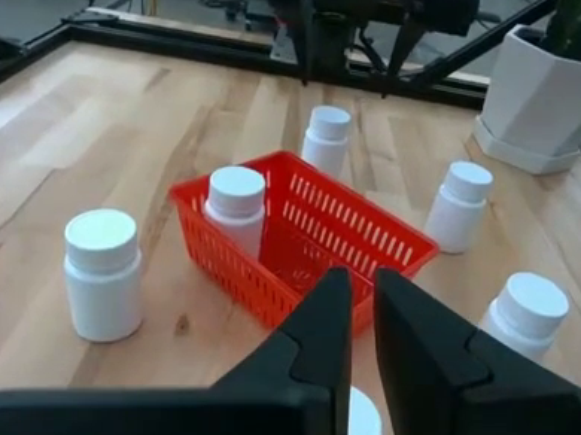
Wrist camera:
**After rotating this photo by 180 degrees, is the bottle at (102, 251) to the left or right of the cap at (532, 298)?**
right

**If the cap at (532, 298) were nudged slightly to the right in the image, would the gap between it and the bottle at (102, 251) in the photo shrink?**
no

